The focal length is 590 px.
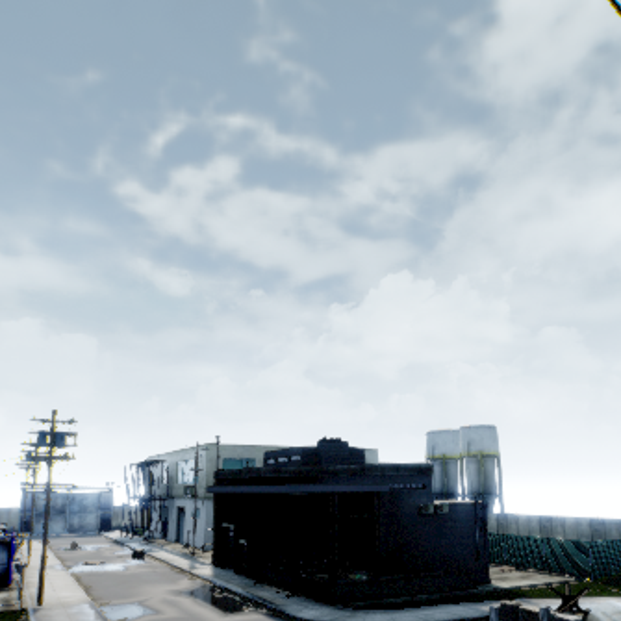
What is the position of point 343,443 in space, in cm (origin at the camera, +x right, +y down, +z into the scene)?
(242, 984, 4061)

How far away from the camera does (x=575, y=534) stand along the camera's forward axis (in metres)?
43.1

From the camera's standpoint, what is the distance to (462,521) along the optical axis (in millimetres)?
33791

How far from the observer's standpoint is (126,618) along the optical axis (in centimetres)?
2627

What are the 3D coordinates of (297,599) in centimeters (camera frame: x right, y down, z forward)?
(-64, 1546, 2930)

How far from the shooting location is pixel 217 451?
2194 inches

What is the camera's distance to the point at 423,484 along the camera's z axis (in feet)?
110

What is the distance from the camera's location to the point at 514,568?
38.9m

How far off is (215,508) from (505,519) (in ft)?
83.0

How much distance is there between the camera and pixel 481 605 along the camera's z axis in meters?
27.3

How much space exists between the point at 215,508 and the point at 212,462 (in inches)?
445

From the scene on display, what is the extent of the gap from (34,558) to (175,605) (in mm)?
26282

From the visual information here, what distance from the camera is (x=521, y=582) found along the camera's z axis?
110 feet

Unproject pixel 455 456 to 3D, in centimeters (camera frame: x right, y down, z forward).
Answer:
(1727, 1811, 6793)

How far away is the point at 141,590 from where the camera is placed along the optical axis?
111 feet

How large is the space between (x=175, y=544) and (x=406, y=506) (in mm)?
37684
